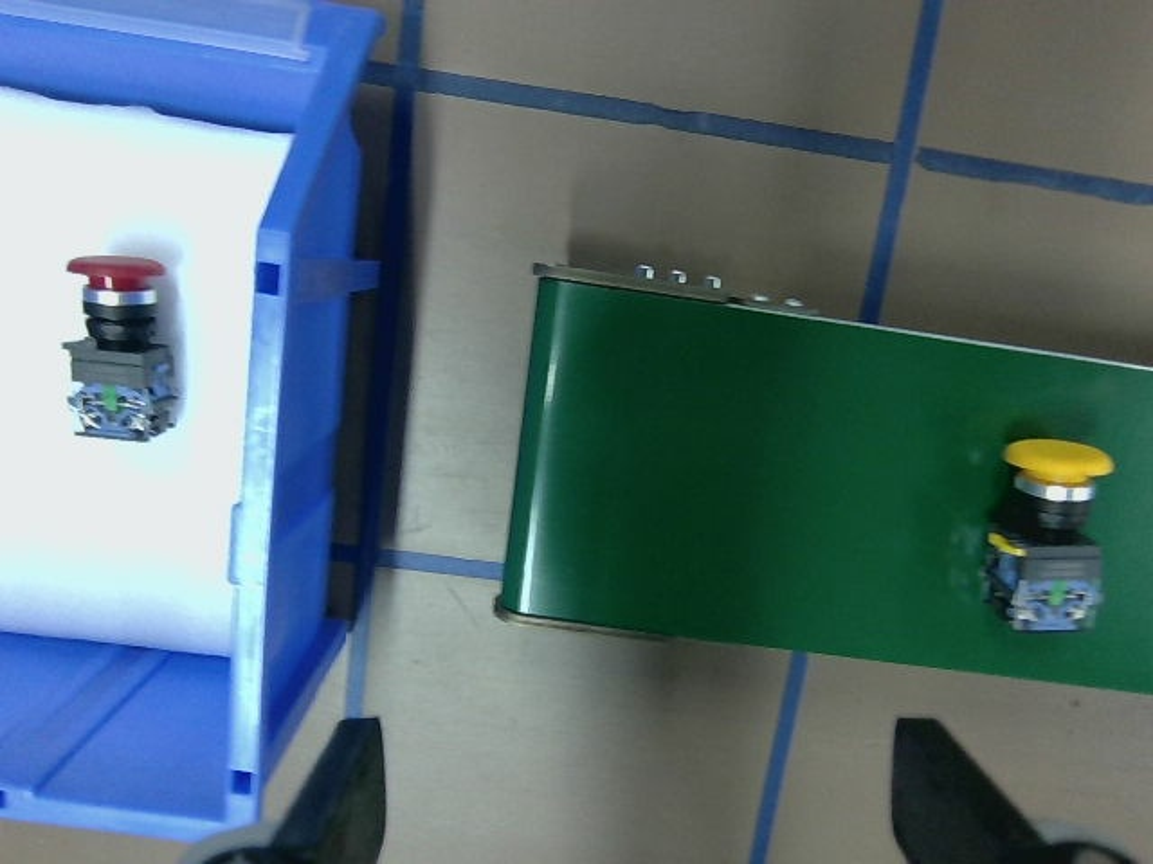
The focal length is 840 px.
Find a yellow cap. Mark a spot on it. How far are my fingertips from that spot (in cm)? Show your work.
Where the fingertips would meet: at (646, 734), depth ≈ 16.0 cm
Yellow cap: at (1063, 463), depth ≈ 35.3 cm
Forward = object depth − fingertip depth = 35.3 − 16.0 = 19.3 cm
Right of the fingertips ≈ 19.2 cm
Down from the fingertips ≈ -4.6 cm
Distance = √(forward² + right² + down²) = √(19.3² + 19.2² + (-4.6)²) = 27.6 cm
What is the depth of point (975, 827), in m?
0.114
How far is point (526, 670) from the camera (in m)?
0.462
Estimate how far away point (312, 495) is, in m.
0.388
